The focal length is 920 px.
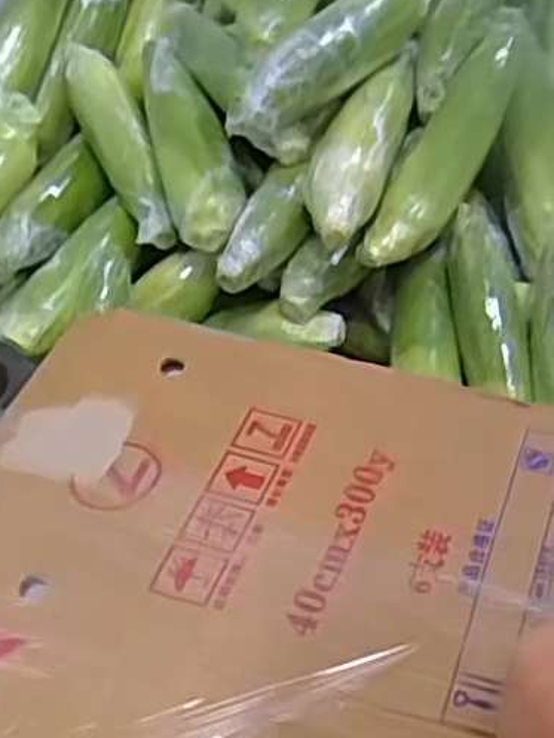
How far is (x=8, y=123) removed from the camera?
923mm

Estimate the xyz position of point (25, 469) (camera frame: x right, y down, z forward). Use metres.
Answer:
(-0.122, 0.052, 0.468)

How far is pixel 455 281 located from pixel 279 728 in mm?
511

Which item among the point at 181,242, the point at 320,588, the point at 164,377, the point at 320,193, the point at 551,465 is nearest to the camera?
the point at 320,588

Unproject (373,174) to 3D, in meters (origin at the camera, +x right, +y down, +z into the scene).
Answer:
(0.079, -0.148, 0.776)

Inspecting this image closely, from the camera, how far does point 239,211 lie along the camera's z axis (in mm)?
813

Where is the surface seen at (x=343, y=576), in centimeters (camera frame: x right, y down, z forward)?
(3.0, 9.4, 40.7)

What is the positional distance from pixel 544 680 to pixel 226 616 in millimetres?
158

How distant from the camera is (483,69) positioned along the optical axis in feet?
2.791

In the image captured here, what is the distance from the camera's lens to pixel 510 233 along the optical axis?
33.94 inches

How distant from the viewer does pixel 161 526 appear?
43.2 cm

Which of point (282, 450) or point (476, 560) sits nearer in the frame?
point (476, 560)

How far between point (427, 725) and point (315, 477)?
142 mm

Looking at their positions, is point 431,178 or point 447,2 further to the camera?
point 447,2

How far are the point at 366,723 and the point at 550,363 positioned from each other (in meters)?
0.441

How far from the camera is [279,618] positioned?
1.287 ft

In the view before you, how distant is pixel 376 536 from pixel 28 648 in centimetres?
16.2

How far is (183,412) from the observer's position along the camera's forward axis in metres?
0.494

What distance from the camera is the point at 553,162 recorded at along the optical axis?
87.5 cm

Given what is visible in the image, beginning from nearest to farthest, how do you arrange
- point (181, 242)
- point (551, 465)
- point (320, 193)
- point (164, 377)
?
point (551, 465)
point (164, 377)
point (320, 193)
point (181, 242)

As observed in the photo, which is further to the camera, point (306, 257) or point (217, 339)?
point (306, 257)

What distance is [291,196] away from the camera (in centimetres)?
80.3

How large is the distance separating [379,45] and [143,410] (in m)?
0.506
